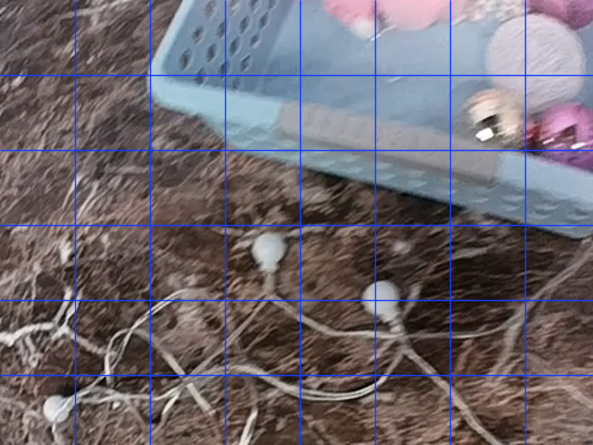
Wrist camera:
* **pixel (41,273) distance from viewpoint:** 11.1 in
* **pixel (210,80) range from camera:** 9.2 in
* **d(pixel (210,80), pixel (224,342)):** 5.1 in
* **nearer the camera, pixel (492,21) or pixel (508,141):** Pixel (508,141)
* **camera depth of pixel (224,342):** 9.6 in
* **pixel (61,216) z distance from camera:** 11.5 in
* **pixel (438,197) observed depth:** 9.1 in
